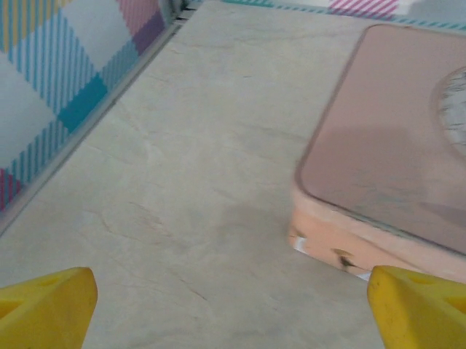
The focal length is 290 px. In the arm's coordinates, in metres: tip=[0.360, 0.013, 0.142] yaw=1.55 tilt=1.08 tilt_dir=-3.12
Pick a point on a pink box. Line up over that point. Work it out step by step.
Pink box: pixel (393, 160)
Going straight down, the gripper lands at: (244, 332)
Gap right in the image ≈ 0.089 m
Gap up in the image ≈ 0.073 m
Image right, in the arm's axes = (cos(yaw), sin(yaw)) = (cos(1.55), sin(1.55)) = (0.021, 1.000)
Image up, in the arm's axes = (-sin(yaw), cos(yaw)) = (-1.000, 0.021)
Move = gap right × image right + gap up × image up = 0.089 × (0.021, 1.000) + 0.073 × (-1.000, 0.021) = (-0.071, 0.091) m
New position = tip + move = (0.360, 0.013) + (-0.071, 0.091) = (0.289, 0.104) m
Length of the move = √((-0.071)² + 0.091²) = 0.115 m
Lined up already (within 0.02 m)? 0.115 ≥ 0.02, so no
